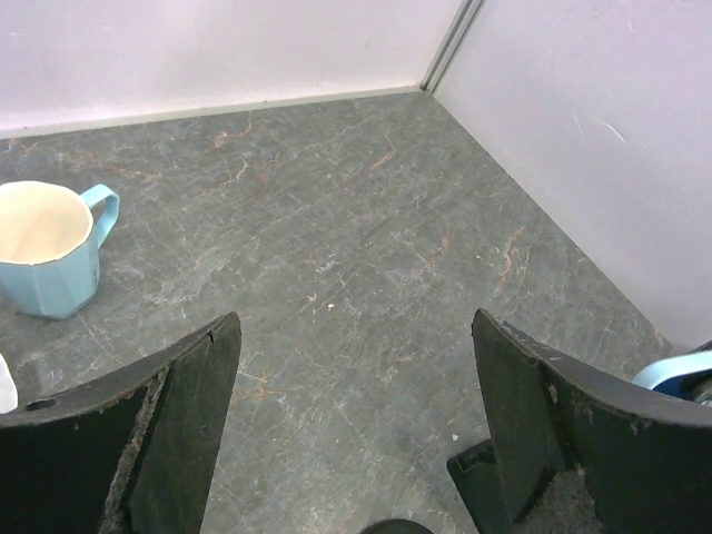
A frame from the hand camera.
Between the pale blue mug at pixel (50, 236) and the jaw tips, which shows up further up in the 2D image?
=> the pale blue mug at pixel (50, 236)
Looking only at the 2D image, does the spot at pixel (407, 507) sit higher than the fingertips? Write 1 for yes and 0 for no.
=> 0
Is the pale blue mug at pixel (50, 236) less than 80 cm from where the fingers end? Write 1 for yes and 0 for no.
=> 1
